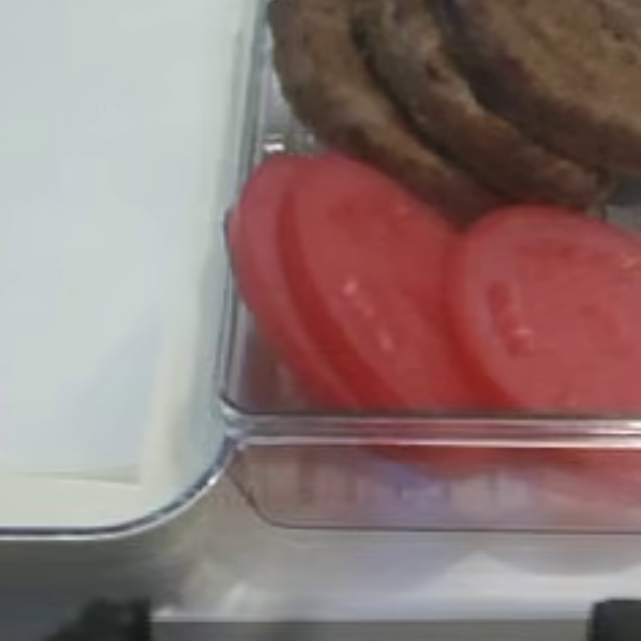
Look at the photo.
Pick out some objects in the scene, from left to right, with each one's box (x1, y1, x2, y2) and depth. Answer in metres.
1. red tomato slice: [229, 155, 360, 406]; 0.281 m
2. red tomato slice: [286, 155, 486, 412]; 0.292 m

